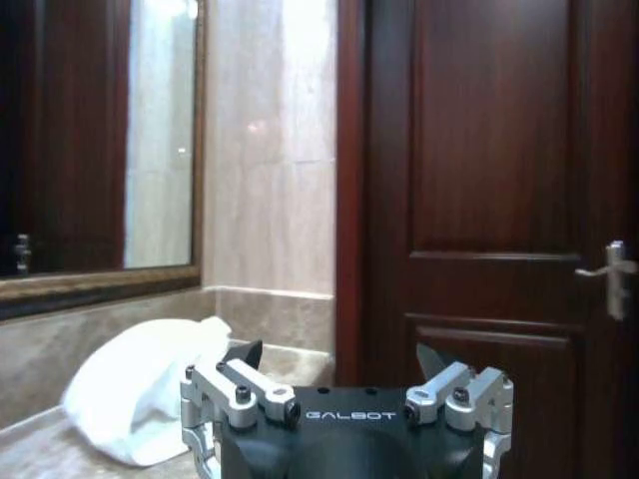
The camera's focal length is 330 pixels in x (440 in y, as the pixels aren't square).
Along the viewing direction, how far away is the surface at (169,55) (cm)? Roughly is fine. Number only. 112
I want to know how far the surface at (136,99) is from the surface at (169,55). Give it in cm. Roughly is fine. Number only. 17
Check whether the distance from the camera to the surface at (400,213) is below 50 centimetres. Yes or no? no
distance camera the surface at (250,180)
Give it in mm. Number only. 1004
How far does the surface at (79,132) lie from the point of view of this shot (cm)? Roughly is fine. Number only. 130
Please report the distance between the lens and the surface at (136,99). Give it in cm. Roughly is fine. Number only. 114
